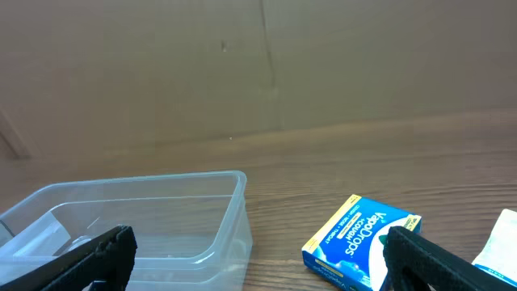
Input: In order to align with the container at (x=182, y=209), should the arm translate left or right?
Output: left
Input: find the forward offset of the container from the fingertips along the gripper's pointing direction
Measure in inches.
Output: 7.8
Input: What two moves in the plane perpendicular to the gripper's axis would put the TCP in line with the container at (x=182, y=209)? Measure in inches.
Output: left: 3.8 / down: 5.7
